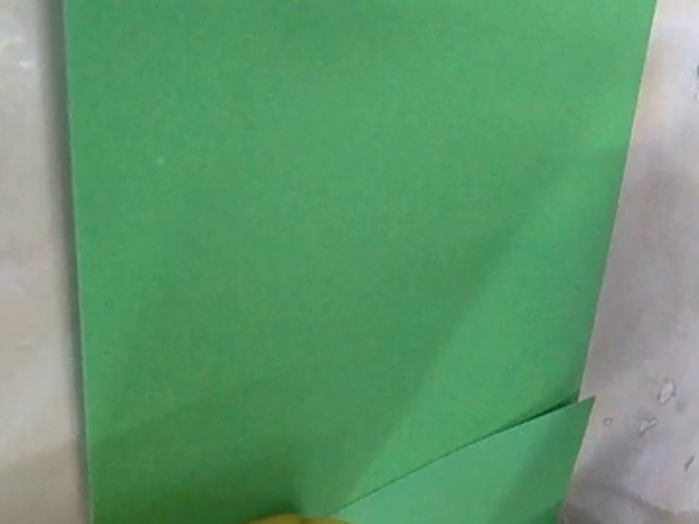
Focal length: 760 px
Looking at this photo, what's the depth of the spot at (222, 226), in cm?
7.4 centimetres
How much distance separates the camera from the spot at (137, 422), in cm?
7.1 centimetres
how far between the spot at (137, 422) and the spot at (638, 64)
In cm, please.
10.3 centimetres
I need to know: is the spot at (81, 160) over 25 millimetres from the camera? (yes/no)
yes
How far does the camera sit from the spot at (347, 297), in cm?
9.1 centimetres
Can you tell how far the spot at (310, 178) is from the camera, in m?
0.082 metres
